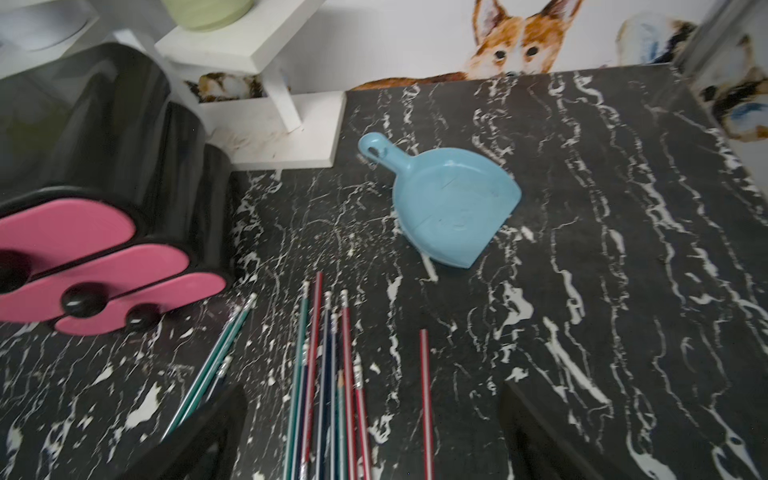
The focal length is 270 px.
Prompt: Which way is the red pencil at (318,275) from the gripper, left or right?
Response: left

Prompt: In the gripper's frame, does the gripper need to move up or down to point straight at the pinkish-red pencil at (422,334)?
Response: down

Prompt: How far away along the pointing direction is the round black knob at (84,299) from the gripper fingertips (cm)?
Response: 12.5

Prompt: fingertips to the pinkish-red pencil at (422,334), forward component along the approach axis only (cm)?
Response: 14.0

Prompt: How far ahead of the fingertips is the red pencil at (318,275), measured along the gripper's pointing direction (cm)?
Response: 20.2

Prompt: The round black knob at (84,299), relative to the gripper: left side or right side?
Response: left

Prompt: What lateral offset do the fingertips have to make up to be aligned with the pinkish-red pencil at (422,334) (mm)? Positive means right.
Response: 48

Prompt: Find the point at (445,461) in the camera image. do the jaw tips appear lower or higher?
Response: higher

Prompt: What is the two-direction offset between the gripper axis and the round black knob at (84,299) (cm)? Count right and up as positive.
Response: (-25.4, -5.7)

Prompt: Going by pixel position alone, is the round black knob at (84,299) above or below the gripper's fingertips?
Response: above

